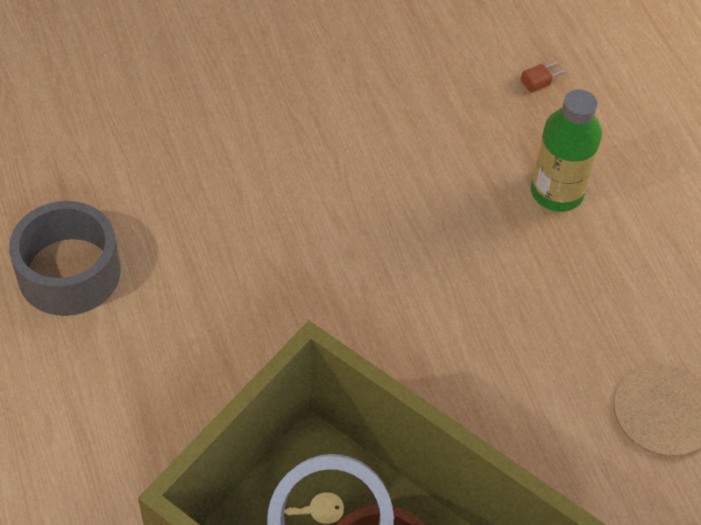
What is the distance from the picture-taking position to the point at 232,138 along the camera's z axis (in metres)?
1.37

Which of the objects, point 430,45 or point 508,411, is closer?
point 508,411

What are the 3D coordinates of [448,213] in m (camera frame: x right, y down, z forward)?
(0.094, -0.047, 1.331)

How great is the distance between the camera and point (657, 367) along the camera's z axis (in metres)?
1.24

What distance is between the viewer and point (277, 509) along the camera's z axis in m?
1.05

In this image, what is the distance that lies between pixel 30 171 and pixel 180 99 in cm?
16.8

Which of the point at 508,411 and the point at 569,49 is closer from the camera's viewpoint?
the point at 508,411

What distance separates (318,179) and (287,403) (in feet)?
0.93

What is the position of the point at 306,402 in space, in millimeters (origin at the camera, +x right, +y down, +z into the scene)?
(-38, 120, 1185)

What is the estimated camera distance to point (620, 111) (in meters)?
1.41

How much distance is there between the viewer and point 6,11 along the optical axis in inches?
57.49

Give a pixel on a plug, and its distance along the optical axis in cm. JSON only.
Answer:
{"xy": [539, 76], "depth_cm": 141.3}

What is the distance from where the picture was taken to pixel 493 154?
1.37m

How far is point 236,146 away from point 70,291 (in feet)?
0.80

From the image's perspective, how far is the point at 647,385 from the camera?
122.6 centimetres

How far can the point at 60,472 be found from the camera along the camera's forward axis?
1.16 metres

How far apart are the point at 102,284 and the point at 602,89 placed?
55.3cm

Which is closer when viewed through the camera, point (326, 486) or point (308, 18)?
point (326, 486)
